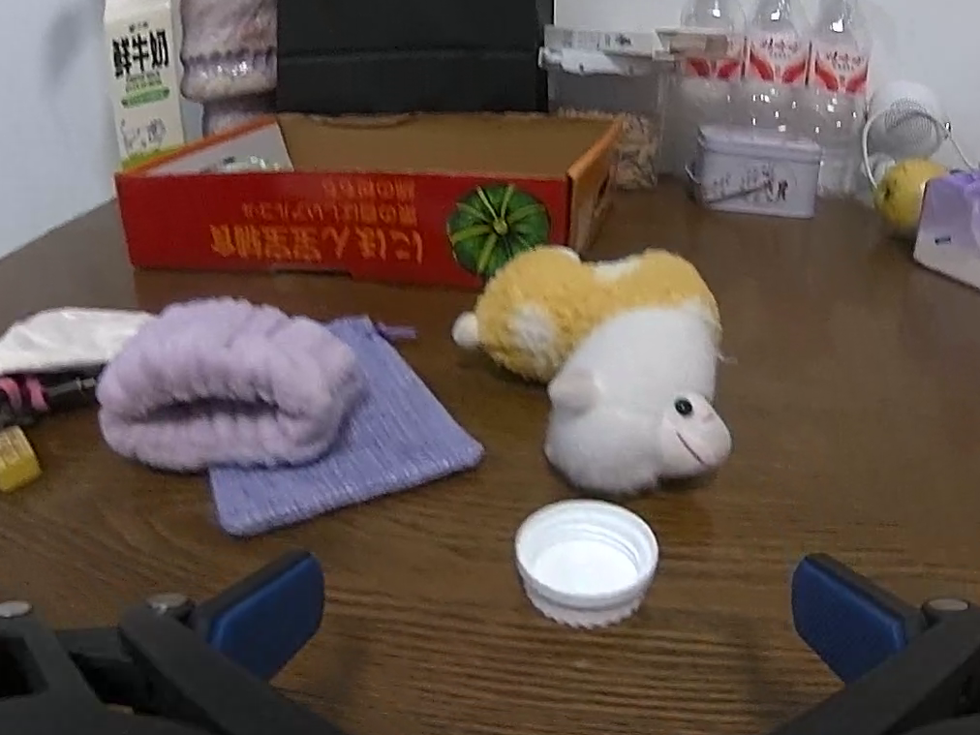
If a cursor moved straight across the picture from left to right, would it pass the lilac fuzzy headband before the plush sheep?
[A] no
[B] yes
[B]
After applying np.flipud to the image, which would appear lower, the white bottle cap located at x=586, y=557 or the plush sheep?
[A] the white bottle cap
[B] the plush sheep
[B]
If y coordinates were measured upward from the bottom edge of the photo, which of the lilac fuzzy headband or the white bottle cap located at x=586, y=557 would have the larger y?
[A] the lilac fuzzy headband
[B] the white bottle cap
[A]
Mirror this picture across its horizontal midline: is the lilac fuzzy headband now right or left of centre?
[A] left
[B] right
[A]
